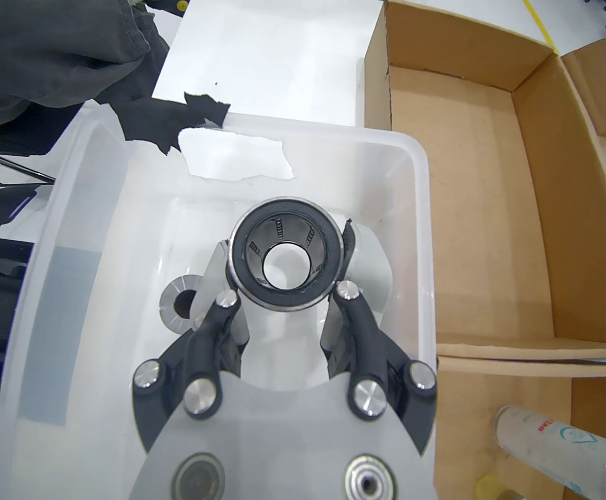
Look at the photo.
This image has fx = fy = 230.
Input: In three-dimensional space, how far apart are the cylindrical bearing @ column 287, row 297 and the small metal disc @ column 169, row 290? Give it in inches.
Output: The 3D distance between the cylindrical bearing @ column 287, row 297 and the small metal disc @ column 169, row 290 comes to 3.6 in.
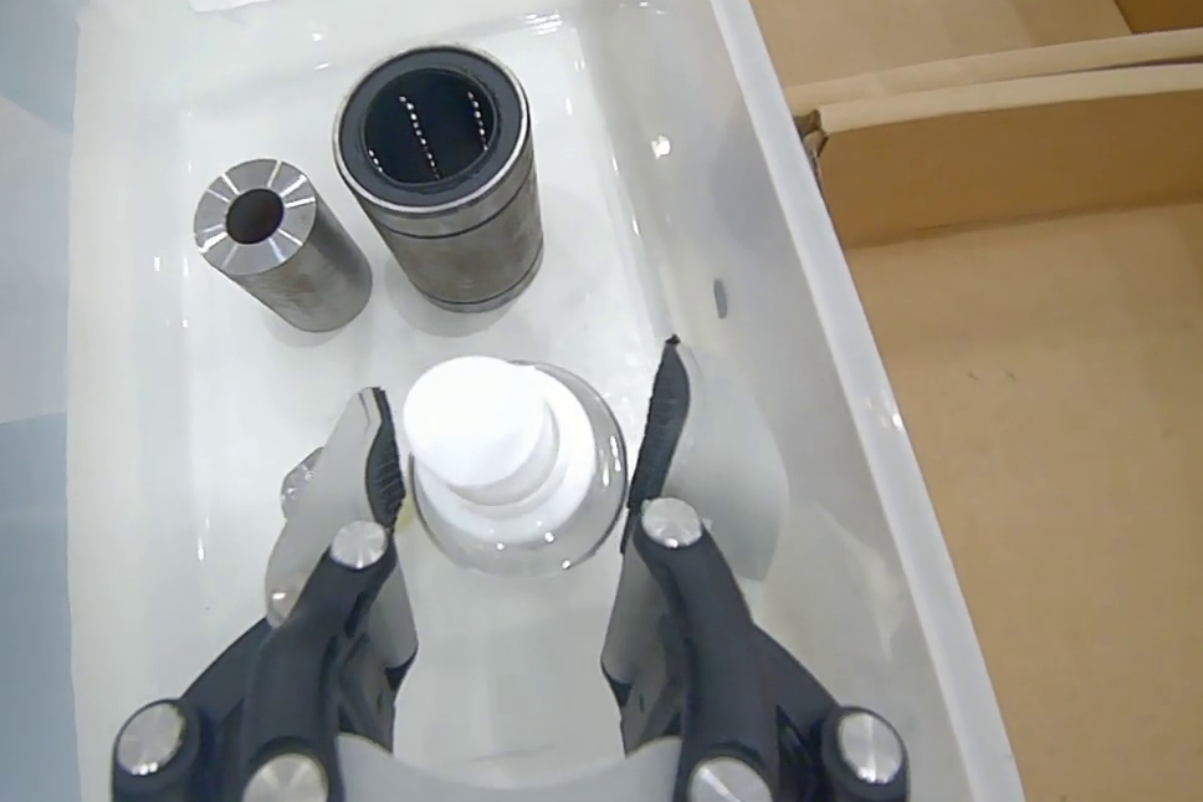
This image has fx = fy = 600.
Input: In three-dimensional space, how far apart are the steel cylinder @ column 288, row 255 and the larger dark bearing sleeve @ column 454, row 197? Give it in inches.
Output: The 3D distance between the steel cylinder @ column 288, row 255 and the larger dark bearing sleeve @ column 454, row 197 comes to 2.2 in.
